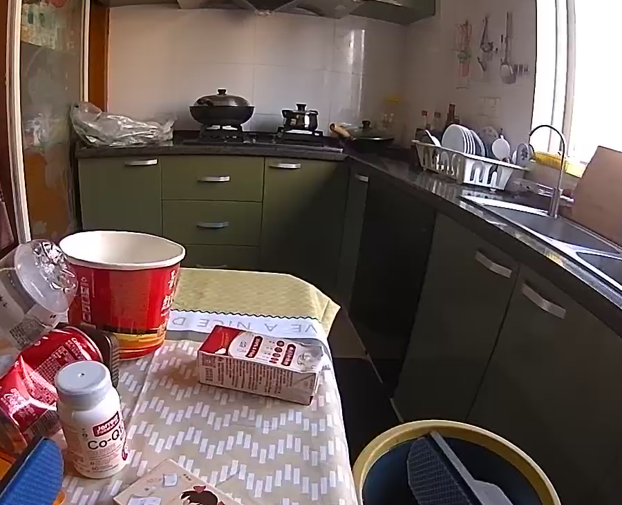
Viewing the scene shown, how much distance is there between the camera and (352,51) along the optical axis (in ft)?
7.615

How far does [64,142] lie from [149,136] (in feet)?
1.376

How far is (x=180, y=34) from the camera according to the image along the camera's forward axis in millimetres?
2107

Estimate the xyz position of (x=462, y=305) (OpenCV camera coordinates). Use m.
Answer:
(0.381, 0.119, 1.010)

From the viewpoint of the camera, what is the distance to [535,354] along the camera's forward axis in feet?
2.370

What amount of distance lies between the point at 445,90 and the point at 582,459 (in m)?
1.898

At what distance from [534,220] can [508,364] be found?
0.512m

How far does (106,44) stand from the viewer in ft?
6.627

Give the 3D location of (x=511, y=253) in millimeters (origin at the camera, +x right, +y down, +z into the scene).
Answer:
(421, -13, 822)

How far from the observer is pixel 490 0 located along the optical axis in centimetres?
160.0

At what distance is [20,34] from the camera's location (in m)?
1.046

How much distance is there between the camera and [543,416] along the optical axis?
668mm

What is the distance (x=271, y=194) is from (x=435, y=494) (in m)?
1.926

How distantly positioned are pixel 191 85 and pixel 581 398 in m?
2.286

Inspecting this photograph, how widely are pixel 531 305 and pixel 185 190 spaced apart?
5.131 feet

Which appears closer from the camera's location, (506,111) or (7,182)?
(7,182)

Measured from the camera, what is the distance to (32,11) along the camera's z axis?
1.151 m

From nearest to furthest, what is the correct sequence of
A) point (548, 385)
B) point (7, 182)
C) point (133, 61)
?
1. point (548, 385)
2. point (7, 182)
3. point (133, 61)

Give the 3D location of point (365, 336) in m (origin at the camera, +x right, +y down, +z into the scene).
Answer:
(0.231, 0.337, 1.730)

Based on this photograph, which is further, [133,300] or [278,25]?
[278,25]

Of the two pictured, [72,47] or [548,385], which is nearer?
[548,385]

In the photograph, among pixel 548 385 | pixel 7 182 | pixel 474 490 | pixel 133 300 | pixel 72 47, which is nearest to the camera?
pixel 474 490

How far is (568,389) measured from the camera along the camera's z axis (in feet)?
2.029
